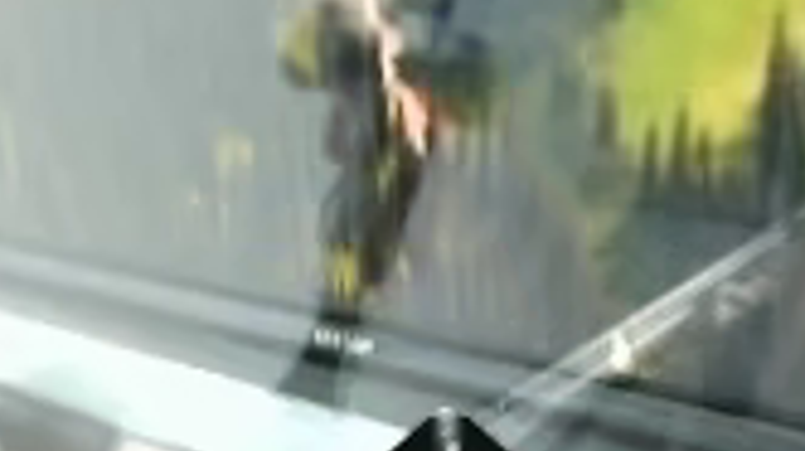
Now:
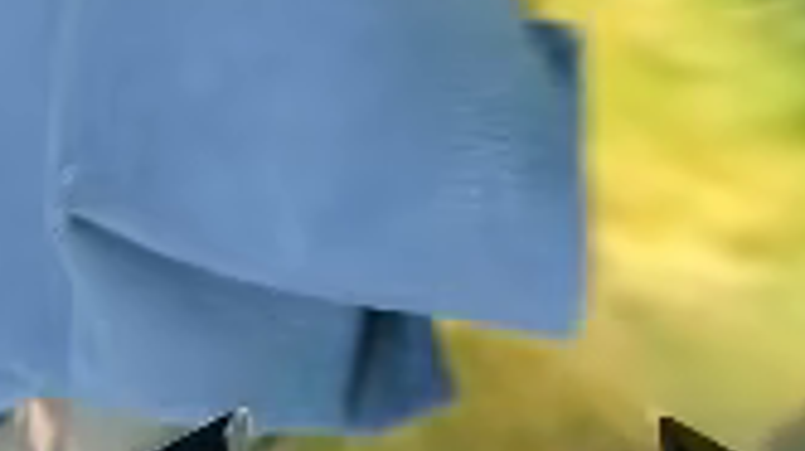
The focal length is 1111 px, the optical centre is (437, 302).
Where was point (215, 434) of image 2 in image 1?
on the gripper
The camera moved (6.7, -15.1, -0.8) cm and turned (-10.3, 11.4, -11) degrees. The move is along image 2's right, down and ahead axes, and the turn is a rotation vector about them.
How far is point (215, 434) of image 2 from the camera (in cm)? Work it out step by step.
Match in image 1: it moves with the camera, so can't triangulate
Depth by eye: about 19.0 cm
